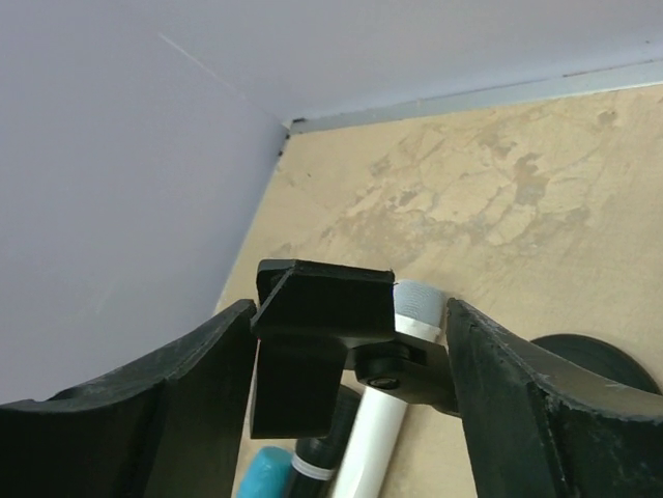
Q: Is the spot at (350, 227) farther from the camera than the spot at (128, 182), or is it the other way around?
A: the spot at (128, 182)
Q: I'd like the distance from the camera to the spot at (552, 222).
A: 32.4 cm
Q: Give me the depth of the spot at (12, 56).
A: 52.0 cm
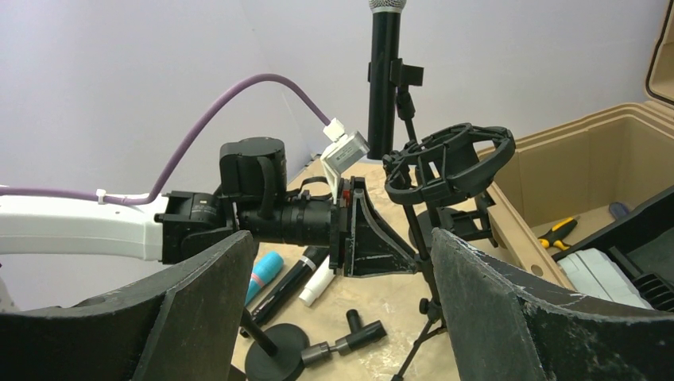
Q: Is the spot at (57, 56) farther from the camera than the spot at (192, 361), or is it the other way around?
A: the spot at (57, 56)
Q: I'd like the distance from the camera to the spot at (98, 237).
A: 33.9 cm
Q: Give me the depth of the spot at (94, 47).
A: 66.2 cm
